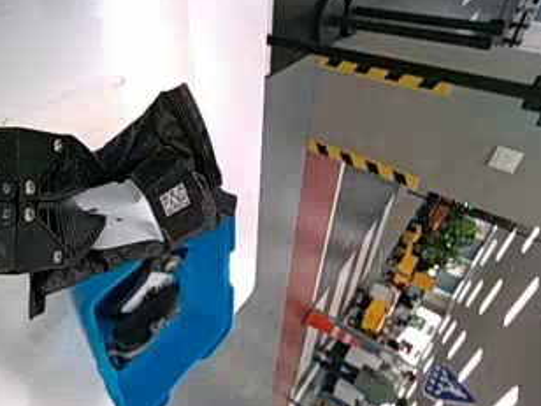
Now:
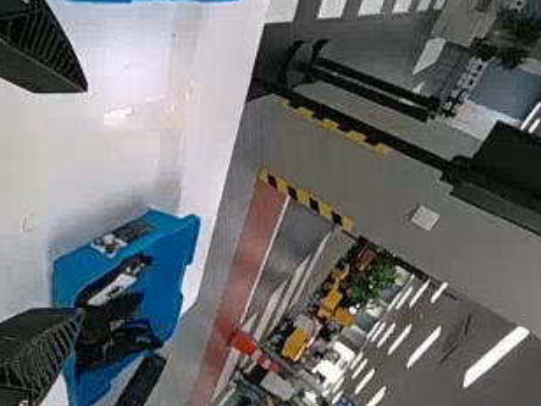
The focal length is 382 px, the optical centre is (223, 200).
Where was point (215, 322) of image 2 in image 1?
[286, 303]
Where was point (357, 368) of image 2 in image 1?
[446, 332]
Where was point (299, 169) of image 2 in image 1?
[349, 131]
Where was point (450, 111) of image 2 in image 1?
[514, 39]
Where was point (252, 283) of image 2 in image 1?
[318, 259]
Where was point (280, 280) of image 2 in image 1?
[348, 252]
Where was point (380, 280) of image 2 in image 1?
[457, 237]
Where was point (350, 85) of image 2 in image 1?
[393, 27]
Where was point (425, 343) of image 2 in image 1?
[523, 297]
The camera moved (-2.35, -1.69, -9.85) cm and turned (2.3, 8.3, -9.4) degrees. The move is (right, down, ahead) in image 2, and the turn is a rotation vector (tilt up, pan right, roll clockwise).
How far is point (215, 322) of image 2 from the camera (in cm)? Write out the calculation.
Match in image 1: (286, 303)
Lens distortion: small
Without the rotation = (286, 303) rotated by (-2.3, -8.3, 9.4) degrees = (212, 323)
Disparity in x = 212 − 215 = -3 px, too small to triangulate
Depth by eye ≈ 405.3 cm
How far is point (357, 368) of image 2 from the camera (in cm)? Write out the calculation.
Match in image 1: (446, 332)
Lens distortion: small
Without the rotation = (446, 332) rotated by (-2.3, -8.3, 9.4) degrees = (356, 369)
Disparity in x = 356 − 357 = -1 px, too small to triangulate
Depth by eye ≈ 809.1 cm
